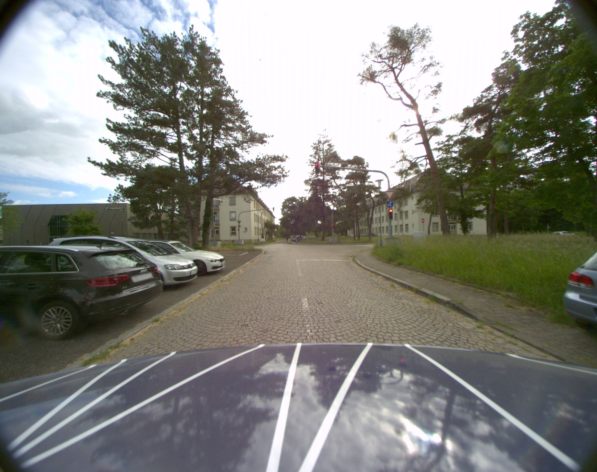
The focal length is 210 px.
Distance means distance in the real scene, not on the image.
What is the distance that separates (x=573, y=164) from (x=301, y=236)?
48.0 metres

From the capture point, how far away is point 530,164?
15.7m

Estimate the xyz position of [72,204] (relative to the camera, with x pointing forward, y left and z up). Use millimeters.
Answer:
(48108, 52155, 7680)

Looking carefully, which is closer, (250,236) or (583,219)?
(583,219)

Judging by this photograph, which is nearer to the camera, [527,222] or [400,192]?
[400,192]

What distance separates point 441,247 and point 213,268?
348 inches

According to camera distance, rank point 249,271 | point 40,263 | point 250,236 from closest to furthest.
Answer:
point 40,263 < point 249,271 < point 250,236

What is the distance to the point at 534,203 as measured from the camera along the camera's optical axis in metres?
16.9

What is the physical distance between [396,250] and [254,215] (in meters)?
45.7

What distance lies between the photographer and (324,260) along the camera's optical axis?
46.6ft

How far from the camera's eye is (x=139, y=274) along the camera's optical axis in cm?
418

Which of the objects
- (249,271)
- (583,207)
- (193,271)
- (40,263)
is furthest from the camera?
(583,207)

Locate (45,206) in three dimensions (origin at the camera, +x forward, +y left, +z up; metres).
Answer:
(48.03, 58.14, 7.38)

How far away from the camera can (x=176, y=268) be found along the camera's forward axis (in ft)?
20.8

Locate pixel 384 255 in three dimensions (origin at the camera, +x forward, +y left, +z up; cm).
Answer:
(1231, -500, -98)

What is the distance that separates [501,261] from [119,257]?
376 inches

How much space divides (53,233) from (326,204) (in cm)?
6276

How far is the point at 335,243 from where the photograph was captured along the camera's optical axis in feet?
125

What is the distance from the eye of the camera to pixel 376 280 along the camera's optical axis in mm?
7864

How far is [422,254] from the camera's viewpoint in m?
8.36

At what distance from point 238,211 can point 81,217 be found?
26.6m

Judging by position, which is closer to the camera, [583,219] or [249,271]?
[249,271]

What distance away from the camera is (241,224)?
161 feet
